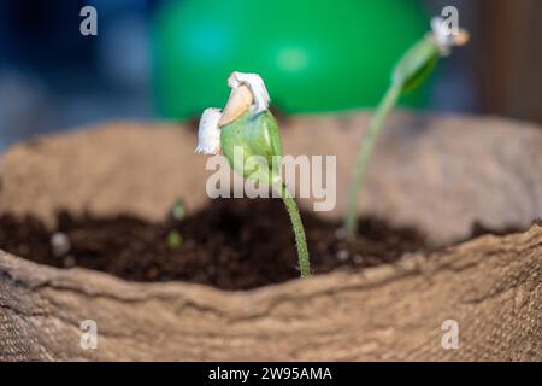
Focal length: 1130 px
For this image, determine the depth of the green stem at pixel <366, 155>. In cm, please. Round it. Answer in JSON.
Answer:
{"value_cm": 32}
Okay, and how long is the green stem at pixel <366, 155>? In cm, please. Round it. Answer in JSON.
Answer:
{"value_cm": 4}
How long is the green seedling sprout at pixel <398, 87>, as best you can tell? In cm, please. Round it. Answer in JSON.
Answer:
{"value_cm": 6}
